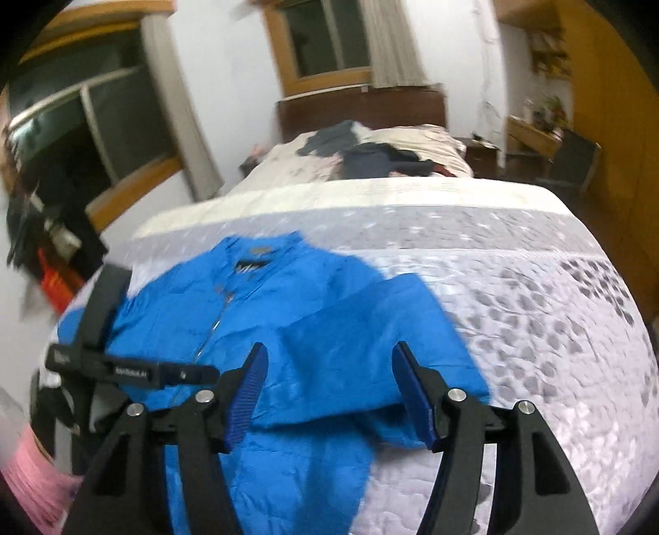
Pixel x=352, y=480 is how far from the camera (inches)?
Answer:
6.1
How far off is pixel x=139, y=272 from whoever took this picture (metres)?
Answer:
0.507
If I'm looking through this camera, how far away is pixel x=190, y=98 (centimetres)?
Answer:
147.0
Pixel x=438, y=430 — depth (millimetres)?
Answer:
64
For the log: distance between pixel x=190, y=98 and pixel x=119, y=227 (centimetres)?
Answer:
121.8
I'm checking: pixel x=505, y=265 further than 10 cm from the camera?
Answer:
yes
